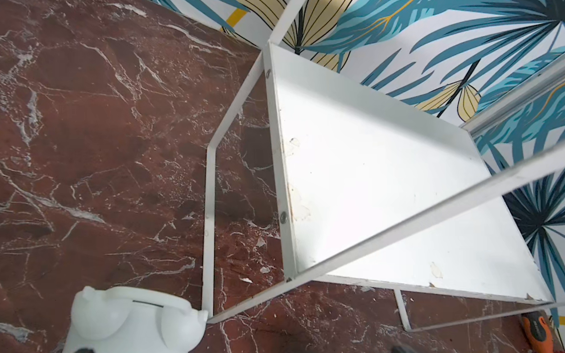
**Question:** The surface at (x=44, y=16) and the surface at (x=108, y=304): which of them is farther from the lens?
(A) the surface at (x=44, y=16) (B) the surface at (x=108, y=304)
**Answer:** A

**Question:** What's the distance to the surface at (x=326, y=16) from the camera position?
(A) 0.335 m (B) 1.038 m (C) 0.190 m (D) 0.590 m
**Answer:** D

**Question:** Pick the farther one: the surface at (x=20, y=55) or the surface at (x=198, y=45).
(A) the surface at (x=198, y=45) (B) the surface at (x=20, y=55)
**Answer:** A

**Question:** What's the range from the camera to the surface at (x=117, y=7)?
(A) 0.428 m (B) 0.810 m
**Answer:** A

**Question:** what's the real distance the surface at (x=108, y=304) to the surface at (x=117, y=7)
(A) 0.144 m (B) 0.297 m (C) 0.207 m (D) 0.427 m
**Answer:** D

